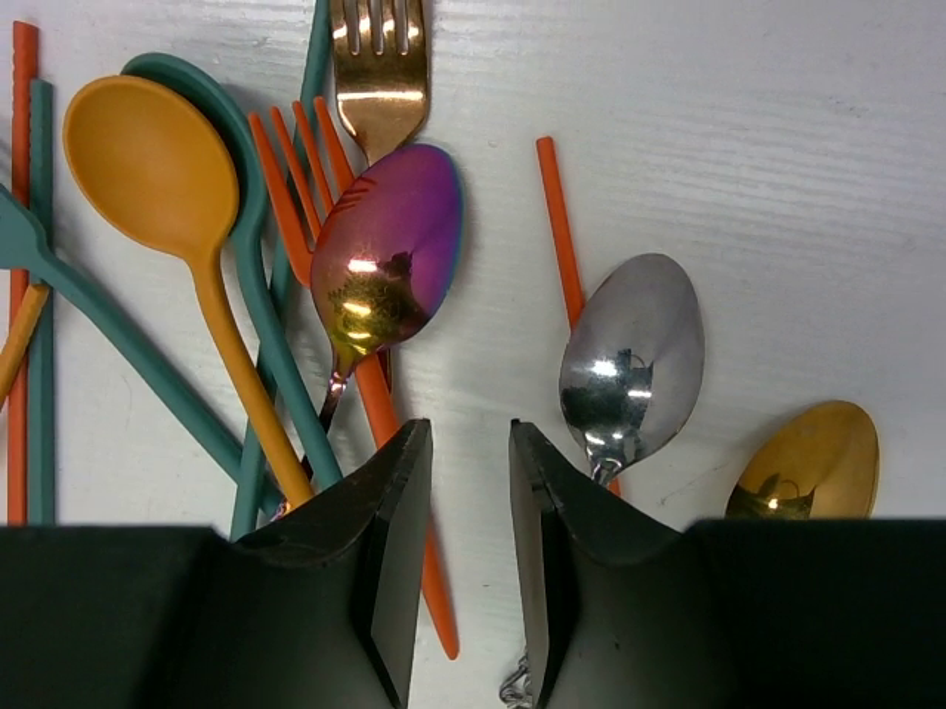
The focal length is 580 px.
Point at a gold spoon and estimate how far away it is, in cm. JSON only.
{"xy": [806, 466], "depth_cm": 14.8}
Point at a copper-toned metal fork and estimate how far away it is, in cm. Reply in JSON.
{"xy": [379, 74], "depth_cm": 13.9}
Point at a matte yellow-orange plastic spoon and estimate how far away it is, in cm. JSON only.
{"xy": [148, 157], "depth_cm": 14.2}
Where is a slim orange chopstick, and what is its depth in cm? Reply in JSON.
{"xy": [559, 223], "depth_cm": 14.5}
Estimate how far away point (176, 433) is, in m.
0.186
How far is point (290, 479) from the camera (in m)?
0.167
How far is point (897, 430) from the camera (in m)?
0.152
